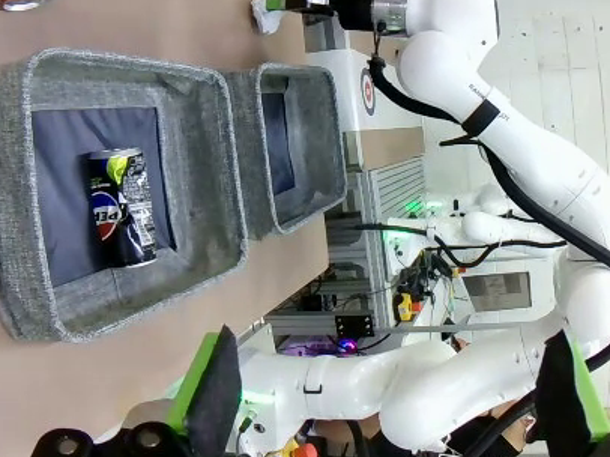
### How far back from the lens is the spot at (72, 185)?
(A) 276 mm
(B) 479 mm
B

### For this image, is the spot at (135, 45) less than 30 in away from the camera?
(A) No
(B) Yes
B

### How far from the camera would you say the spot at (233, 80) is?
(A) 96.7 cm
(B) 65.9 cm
B

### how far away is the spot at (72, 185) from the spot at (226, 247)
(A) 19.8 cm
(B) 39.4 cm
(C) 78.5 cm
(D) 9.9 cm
A

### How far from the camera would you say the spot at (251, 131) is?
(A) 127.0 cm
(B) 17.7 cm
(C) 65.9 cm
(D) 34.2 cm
C

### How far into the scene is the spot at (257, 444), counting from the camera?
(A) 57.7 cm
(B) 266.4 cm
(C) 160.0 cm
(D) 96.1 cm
D

